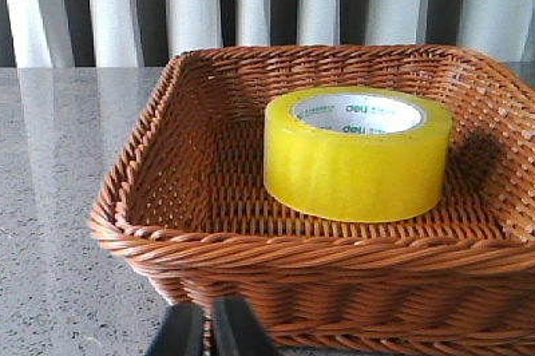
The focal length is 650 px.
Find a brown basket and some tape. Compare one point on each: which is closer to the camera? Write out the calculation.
Brown basket: at (471, 292), depth ≈ 25.6 cm
Tape: at (356, 153), depth ≈ 36.4 cm
Depths: 25.6 < 36.4
Closer to the camera: brown basket
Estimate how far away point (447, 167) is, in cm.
45.5
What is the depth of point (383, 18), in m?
0.752
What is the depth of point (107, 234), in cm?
25.7
